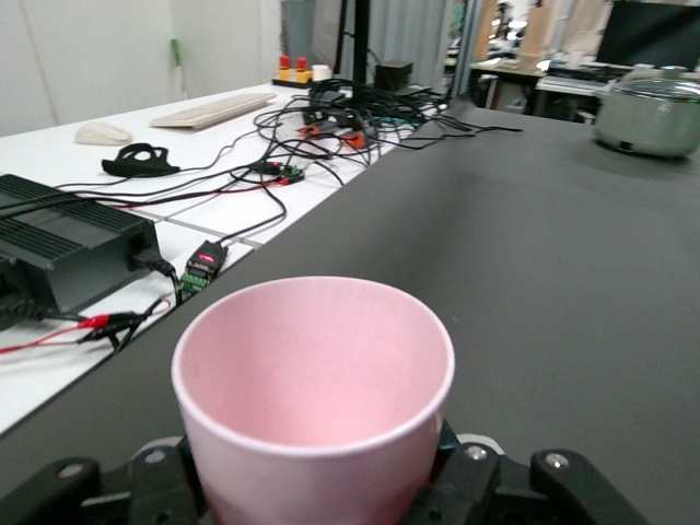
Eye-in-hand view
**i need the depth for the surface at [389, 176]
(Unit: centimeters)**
Roughly 78.3 cm

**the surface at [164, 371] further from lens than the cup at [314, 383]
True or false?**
True

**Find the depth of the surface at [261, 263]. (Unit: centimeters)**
Roughly 49.7 cm

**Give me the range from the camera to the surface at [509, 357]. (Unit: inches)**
Roughly 15.1 in

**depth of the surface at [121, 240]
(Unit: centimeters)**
Roughly 43.3 cm

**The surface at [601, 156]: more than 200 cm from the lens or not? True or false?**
False

